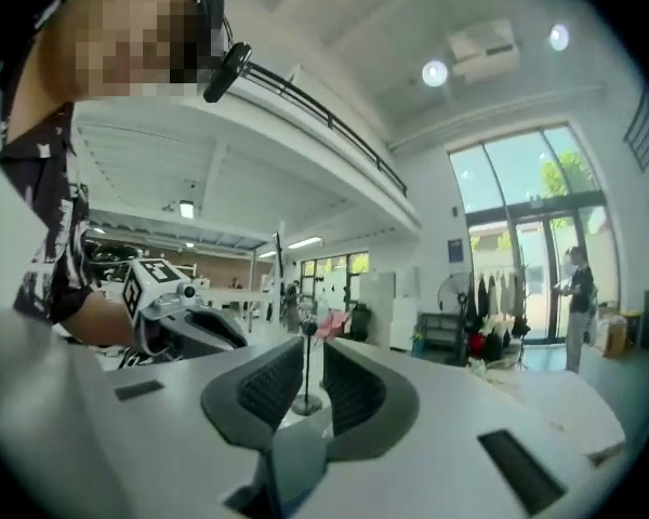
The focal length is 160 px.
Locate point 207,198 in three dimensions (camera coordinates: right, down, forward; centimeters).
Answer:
(-179.2, -94.9, 207.2)

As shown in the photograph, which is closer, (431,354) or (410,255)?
(431,354)

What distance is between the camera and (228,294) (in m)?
0.95

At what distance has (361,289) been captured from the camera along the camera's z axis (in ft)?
13.73

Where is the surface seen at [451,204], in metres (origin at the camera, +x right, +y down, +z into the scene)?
(2.832, -1.212, 3.032)

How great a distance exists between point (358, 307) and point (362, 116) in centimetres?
473.1

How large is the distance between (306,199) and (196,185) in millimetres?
1840

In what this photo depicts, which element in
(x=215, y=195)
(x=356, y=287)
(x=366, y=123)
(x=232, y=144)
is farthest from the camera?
(x=356, y=287)

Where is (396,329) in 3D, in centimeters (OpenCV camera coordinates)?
(156.3, 150.1, 321.5)

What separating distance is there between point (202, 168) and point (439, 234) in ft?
14.66

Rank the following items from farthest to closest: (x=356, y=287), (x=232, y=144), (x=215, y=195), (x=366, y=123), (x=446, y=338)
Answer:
(x=356, y=287) → (x=366, y=123) → (x=446, y=338) → (x=215, y=195) → (x=232, y=144)

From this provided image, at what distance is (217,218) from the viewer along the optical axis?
10.384 feet

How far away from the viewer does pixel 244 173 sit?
1.91 meters

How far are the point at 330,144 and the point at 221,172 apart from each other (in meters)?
1.47

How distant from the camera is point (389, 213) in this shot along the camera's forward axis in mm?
2450

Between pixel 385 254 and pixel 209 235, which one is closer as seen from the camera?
pixel 209 235

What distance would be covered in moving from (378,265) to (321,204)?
7.372 feet

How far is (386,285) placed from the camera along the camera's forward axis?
370.1cm

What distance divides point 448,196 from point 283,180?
3.53m

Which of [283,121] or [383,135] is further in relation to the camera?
[383,135]

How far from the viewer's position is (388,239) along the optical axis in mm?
4045

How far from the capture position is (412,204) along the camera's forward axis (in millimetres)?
3666

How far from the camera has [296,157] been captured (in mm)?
1382
